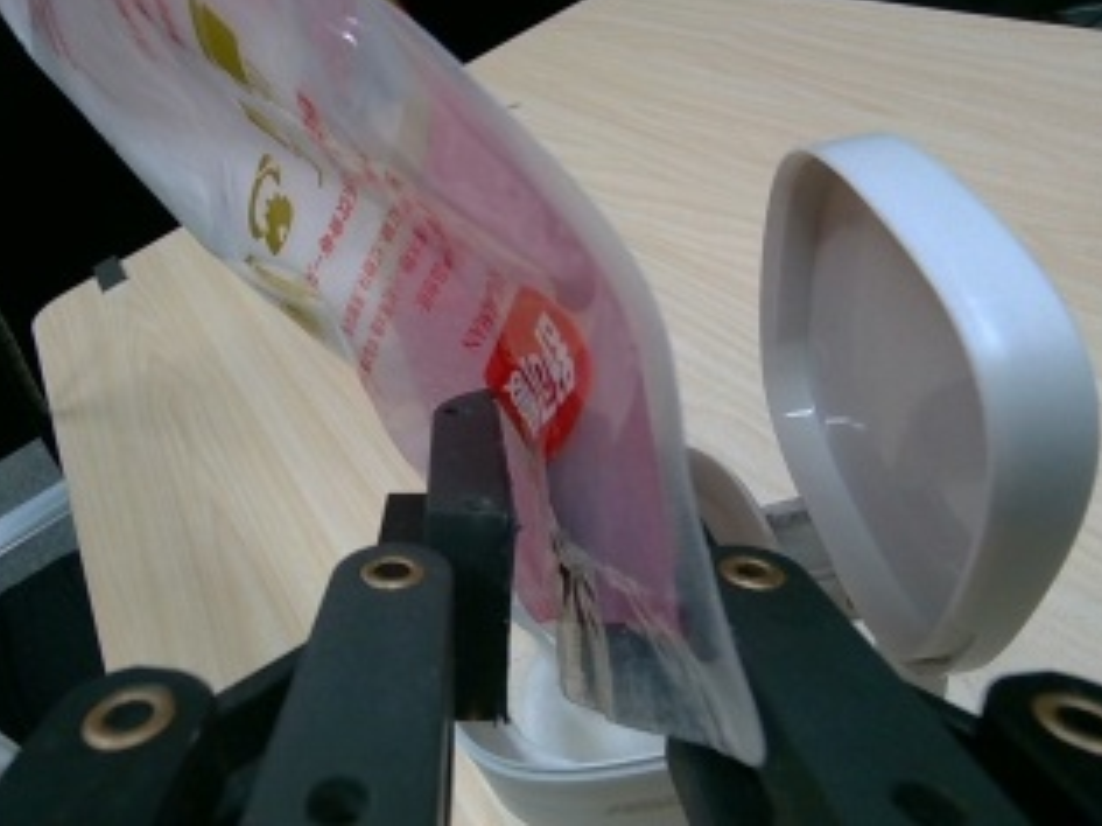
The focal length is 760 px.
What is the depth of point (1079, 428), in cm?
8.4
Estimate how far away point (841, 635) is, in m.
0.07
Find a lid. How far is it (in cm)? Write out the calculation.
Pixel: (932, 393)
Edges: (812, 149), (1031, 607)
Size in the image = sqrt((1031 - 812)^2 + (607 - 149)^2) = 508 px
True size: about 7.3 cm
Distance from the camera = focal length * true size / size in the image = 760 * 7.3 / 508 = 10.9 cm
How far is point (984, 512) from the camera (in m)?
0.09
